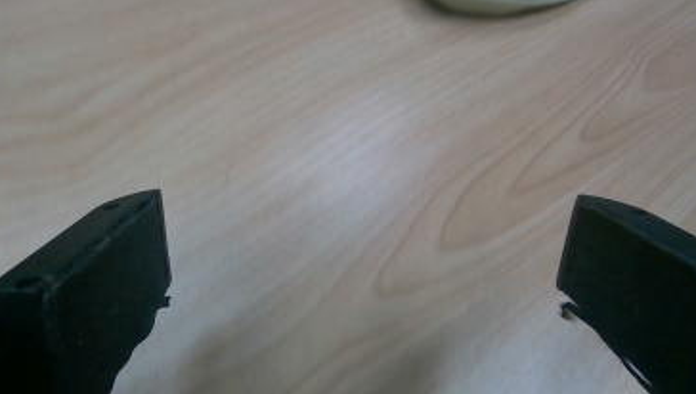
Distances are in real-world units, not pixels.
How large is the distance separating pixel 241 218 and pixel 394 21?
13.1 cm

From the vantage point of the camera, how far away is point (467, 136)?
6.70 inches

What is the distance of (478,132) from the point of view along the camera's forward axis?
0.566 ft

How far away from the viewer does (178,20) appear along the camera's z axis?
0.601 ft

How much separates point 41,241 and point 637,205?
0.21 meters

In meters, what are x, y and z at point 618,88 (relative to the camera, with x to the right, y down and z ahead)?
(0.128, -0.051, 0.203)

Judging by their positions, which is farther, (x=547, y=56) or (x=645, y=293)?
(x=547, y=56)

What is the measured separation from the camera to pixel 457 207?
15.0 centimetres

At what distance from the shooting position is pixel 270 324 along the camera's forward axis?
117 mm

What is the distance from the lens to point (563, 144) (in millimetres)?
177

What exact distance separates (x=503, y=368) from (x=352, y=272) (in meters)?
0.05

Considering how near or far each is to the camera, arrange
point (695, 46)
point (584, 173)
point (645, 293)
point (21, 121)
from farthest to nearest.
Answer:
point (695, 46) → point (584, 173) → point (21, 121) → point (645, 293)

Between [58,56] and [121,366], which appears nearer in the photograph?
[121,366]

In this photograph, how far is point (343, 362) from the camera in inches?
4.53

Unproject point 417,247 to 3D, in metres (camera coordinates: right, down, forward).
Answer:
(0.023, 0.017, 0.139)

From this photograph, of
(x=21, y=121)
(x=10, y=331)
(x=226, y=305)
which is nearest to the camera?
(x=10, y=331)

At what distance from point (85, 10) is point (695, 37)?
1.034ft

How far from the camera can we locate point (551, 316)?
0.13 metres

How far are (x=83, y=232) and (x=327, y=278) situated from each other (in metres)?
0.07

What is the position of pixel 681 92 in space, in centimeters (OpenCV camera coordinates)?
(16.1, -5.1, 20.9)

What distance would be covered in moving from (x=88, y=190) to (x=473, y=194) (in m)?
0.13

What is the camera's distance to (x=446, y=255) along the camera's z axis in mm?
139

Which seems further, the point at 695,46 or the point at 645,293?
the point at 695,46
